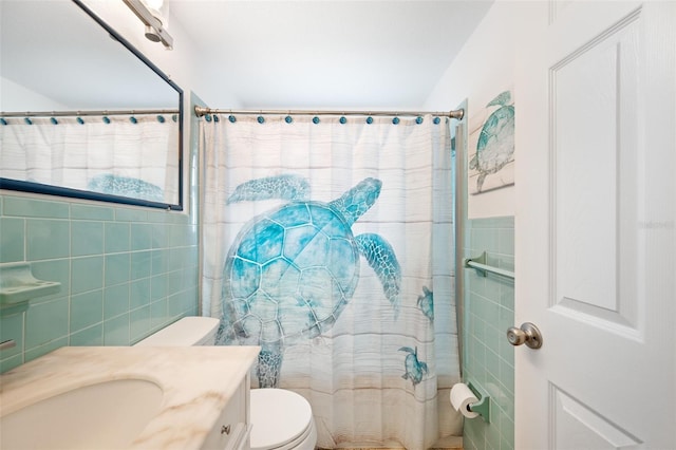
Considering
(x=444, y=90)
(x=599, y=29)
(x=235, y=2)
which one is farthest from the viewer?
(x=444, y=90)

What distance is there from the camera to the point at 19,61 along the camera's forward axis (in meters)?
0.64

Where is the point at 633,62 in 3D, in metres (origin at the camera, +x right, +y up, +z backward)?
(0.54, 0.30, -0.47)

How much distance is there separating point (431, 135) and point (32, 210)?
63.4 inches

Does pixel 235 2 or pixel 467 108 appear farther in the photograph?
pixel 467 108

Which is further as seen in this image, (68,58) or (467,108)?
(467,108)

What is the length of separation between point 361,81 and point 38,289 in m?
1.83

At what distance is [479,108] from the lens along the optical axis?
4.11 ft

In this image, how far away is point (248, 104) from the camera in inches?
79.6

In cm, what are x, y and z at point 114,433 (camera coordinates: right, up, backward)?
(-52, -48, -59)

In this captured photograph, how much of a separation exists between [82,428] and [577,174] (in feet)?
4.09

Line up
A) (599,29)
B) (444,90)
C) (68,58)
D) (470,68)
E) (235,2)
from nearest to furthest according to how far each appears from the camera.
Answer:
(599,29) < (68,58) < (235,2) < (470,68) < (444,90)

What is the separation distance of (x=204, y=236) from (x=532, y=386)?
1.54 meters

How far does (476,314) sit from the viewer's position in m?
1.30

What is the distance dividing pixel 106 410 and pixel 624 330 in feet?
3.65

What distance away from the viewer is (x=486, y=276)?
120cm

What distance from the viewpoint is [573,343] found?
0.56m

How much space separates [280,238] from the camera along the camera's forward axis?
1439 mm

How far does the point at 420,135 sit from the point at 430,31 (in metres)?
0.51

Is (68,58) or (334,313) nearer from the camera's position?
(68,58)

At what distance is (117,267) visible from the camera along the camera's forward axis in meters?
0.92

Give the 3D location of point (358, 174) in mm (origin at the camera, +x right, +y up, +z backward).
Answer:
(118, 287, -1459)

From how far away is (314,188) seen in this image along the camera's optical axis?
57.1 inches
